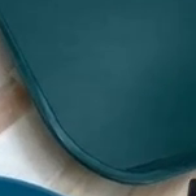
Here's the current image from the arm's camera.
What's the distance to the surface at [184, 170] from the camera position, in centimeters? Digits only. 35.6
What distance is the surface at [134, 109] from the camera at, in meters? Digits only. 0.395
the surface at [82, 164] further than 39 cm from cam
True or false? false
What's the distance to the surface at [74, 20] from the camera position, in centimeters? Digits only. 43.8
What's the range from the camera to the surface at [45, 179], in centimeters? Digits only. 29.9
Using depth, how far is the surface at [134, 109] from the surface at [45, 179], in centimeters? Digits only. 12.8
